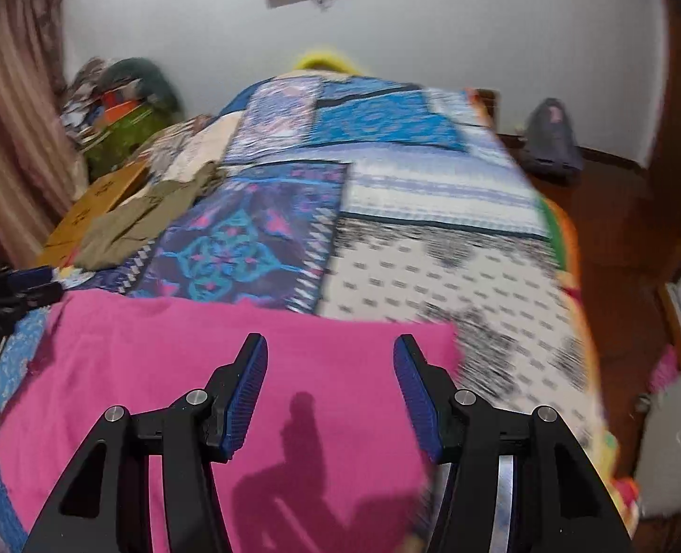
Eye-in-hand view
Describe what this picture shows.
Two black gripper fingers with blue pads are held over a bright pink cloth on a bed with a colourful patchwork cover, with a pile of things by a curtain on the left and a reddish-brown floor on the right.
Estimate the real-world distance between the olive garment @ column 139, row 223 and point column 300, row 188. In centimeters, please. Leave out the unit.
29.8
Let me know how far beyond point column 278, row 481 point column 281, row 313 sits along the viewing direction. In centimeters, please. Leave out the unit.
8.4
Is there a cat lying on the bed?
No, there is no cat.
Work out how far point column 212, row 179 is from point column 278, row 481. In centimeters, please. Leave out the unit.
43.1
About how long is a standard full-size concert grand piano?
About 2.7 metres.
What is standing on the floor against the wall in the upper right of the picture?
It is a dark grey object that looks like a bag or backpack.
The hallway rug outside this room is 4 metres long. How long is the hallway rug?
4 metres.
